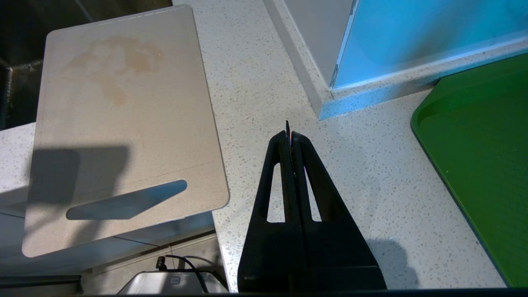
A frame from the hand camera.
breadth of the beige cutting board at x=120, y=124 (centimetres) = 25.9
